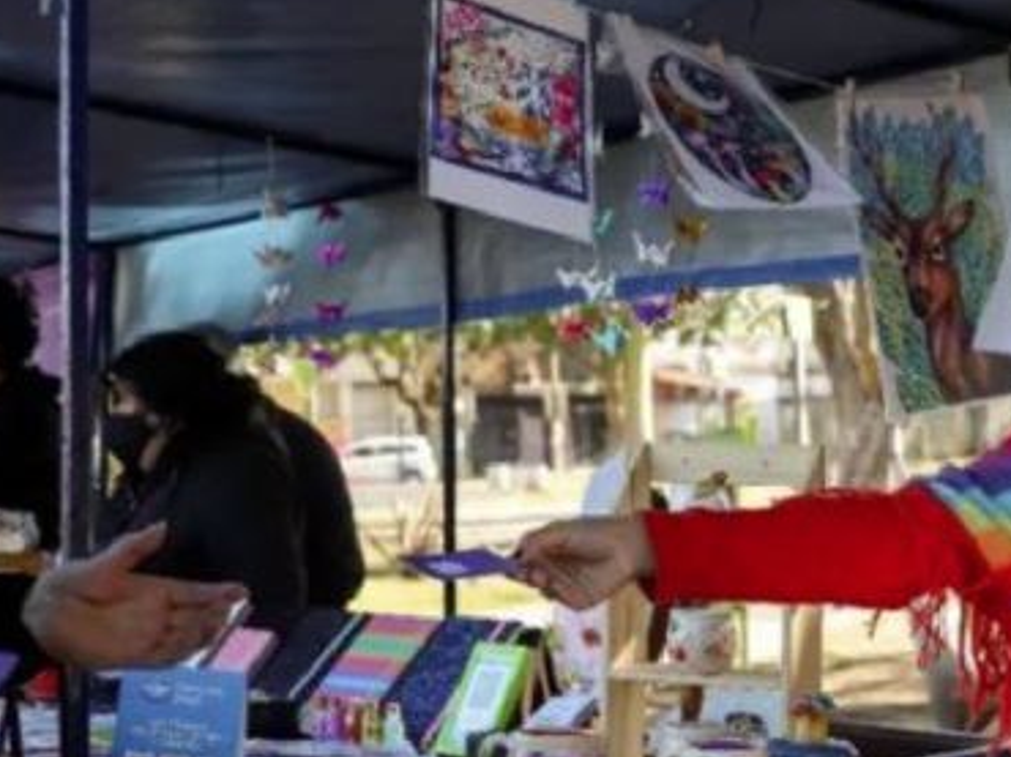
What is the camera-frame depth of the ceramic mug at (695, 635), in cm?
256.1
